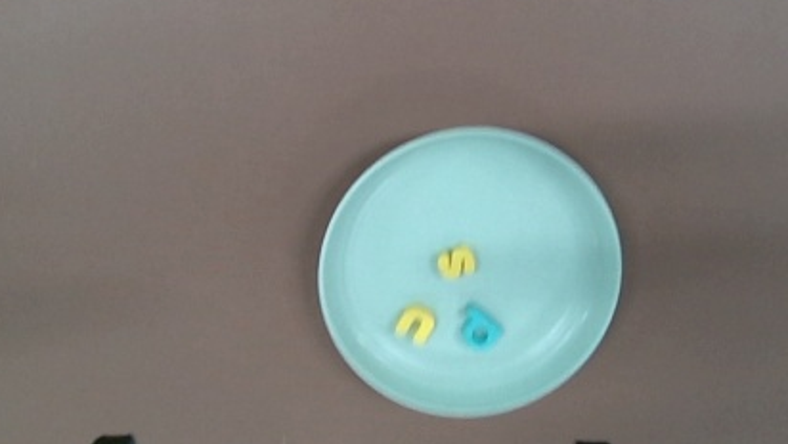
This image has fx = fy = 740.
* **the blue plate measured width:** 197 millimeters
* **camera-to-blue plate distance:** 489 millimeters
